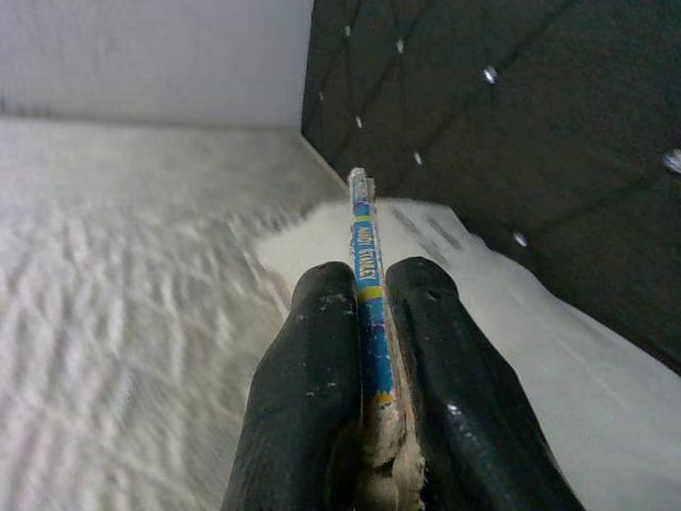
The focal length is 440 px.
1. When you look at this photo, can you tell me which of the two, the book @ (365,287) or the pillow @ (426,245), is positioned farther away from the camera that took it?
pillow
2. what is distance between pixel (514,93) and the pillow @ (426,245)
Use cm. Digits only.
25.2
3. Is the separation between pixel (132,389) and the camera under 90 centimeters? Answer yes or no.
yes
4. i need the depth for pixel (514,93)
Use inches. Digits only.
22.9
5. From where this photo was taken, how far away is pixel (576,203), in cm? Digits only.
50.8
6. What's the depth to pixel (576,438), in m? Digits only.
0.335
